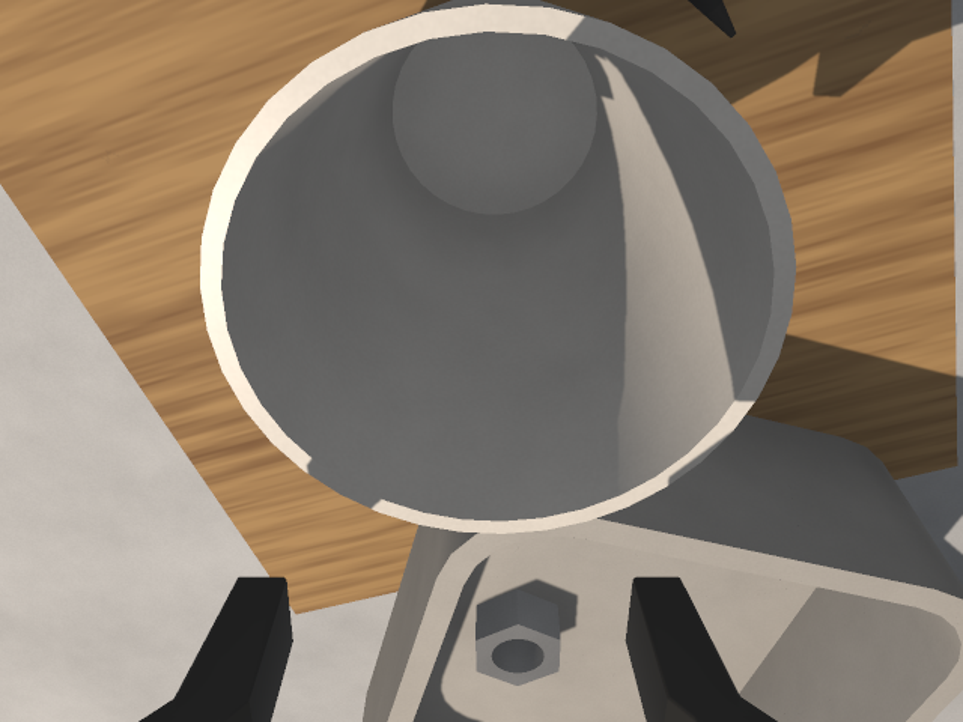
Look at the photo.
### How far is it, along the gripper's heading, from the fingertips to the cup located at 497,268?
~9.5 cm.

### L/R offset to the nut located at 516,623 from the tips?
Right: 1.9 cm.

### how far sideways is the bin located at 756,623 from the tool tip
Right: 11.6 cm.

### Up or down, and how much, to bring the fingers in line with the cup located at 497,268 in the wrist camera picture?
Up: 2.6 cm.

### Along the gripper frame's vertical axis, how far is the nut located at 516,623 from where the gripper points?
Down: 12.2 cm.

